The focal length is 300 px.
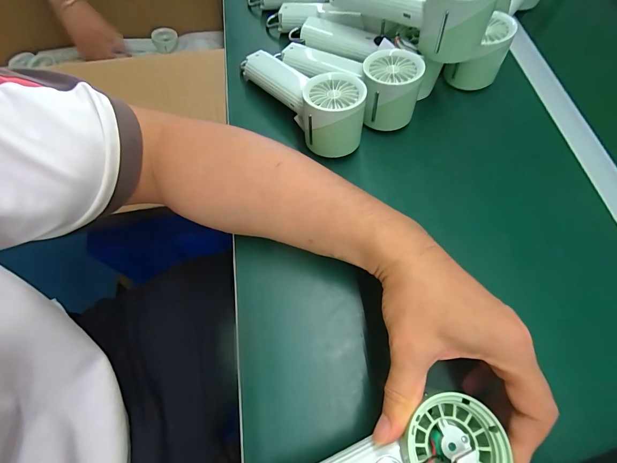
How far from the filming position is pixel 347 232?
0.223m

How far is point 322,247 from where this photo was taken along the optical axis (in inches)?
9.68

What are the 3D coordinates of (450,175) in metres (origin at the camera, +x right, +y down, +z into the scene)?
(0.181, -0.072, 0.383)

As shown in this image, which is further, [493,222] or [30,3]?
[30,3]

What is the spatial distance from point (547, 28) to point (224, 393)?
1.204 metres

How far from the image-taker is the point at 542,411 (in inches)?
6.85

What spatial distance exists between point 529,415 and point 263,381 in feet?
0.608

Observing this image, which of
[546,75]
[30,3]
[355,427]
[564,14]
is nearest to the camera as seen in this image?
[355,427]

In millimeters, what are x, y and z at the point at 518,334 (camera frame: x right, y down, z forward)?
(125, 61, 178)

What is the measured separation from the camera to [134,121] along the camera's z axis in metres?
0.251

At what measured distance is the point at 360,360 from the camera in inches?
9.97

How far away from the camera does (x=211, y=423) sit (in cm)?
37.4

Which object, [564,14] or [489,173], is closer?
[489,173]

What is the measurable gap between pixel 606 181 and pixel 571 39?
86.1 cm

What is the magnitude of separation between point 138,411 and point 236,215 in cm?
29.5

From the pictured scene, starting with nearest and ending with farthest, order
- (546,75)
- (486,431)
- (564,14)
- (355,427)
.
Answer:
(486,431) → (355,427) → (546,75) → (564,14)

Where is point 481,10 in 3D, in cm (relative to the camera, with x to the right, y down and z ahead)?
(15.8, -20.1, 27.3)

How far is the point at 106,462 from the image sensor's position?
28.5 cm

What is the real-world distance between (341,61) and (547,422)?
0.378 m

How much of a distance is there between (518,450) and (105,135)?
13.73 inches

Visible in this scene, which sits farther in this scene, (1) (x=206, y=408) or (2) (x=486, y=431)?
(1) (x=206, y=408)

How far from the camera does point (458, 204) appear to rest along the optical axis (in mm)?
388

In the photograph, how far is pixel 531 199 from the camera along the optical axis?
1.187 feet
